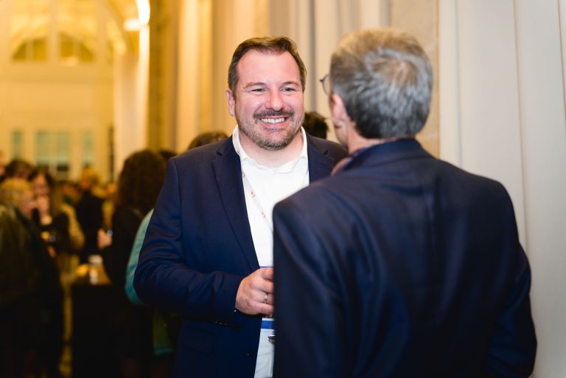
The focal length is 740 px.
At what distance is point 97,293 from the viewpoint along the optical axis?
5590 millimetres

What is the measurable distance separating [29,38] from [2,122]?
201 centimetres

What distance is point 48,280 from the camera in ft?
16.3

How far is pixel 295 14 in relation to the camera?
435 centimetres

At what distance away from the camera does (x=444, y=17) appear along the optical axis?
2.62 meters

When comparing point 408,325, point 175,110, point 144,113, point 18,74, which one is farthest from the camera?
point 18,74

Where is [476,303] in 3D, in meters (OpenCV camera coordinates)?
(0.40, 0.24, 1.53)

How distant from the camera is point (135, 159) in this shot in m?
4.25

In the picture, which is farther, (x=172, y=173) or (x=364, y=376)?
(x=172, y=173)

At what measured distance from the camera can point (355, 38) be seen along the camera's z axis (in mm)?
1487

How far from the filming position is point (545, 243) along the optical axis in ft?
6.90

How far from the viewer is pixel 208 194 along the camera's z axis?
222 cm

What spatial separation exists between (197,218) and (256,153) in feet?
0.90

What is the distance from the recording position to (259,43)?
2242mm

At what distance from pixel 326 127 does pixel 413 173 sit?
1.56m

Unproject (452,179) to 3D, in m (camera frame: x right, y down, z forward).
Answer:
(0.35, -0.02, 1.53)

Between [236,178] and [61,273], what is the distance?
5.18 metres

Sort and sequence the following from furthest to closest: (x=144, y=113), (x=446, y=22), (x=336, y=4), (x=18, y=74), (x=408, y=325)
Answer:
(x=18, y=74) > (x=144, y=113) > (x=336, y=4) > (x=446, y=22) > (x=408, y=325)

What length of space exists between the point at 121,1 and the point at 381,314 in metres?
15.0

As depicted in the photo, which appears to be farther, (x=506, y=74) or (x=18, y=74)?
(x=18, y=74)

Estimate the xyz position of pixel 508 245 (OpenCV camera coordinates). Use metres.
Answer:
(0.48, 0.12, 1.58)

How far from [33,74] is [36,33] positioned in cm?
94

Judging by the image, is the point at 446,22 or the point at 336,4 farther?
the point at 336,4
